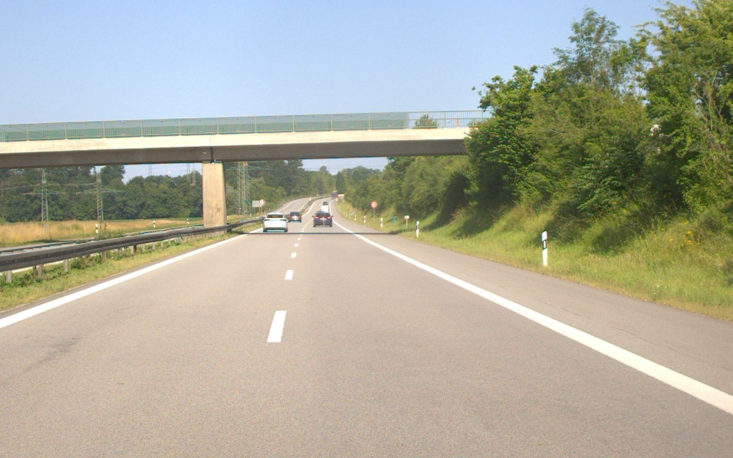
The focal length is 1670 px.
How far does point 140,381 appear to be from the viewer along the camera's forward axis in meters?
14.7

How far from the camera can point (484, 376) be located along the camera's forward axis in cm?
1513

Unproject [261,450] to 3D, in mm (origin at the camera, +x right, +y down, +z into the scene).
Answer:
(-661, 1391, 10568)

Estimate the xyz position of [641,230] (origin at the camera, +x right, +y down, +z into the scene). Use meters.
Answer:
(8.60, 0.06, 52.43)

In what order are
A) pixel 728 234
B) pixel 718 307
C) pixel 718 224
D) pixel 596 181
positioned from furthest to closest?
1. pixel 596 181
2. pixel 718 224
3. pixel 728 234
4. pixel 718 307

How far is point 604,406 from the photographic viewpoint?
1289 cm

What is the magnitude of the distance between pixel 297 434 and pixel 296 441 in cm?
35

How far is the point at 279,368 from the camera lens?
15945 mm

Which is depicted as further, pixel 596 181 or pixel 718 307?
pixel 596 181

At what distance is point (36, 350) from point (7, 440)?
6934 millimetres

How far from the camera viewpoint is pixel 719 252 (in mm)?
40560

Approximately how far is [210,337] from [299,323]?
2.52 meters

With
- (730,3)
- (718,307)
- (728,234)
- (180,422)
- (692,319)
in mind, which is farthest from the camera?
(730,3)

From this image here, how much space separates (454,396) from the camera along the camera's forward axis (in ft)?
44.8

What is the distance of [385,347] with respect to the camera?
18.3 metres

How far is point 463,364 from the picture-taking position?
53.1 ft

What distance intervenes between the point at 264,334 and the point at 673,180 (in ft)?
103

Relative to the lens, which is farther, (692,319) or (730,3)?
(730,3)

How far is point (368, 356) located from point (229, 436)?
609cm

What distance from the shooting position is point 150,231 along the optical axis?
5721cm

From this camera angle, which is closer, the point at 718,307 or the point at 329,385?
the point at 329,385

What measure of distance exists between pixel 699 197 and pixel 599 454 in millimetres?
39732

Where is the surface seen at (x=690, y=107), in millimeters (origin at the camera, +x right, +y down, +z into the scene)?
(8877, -3301, 46002)
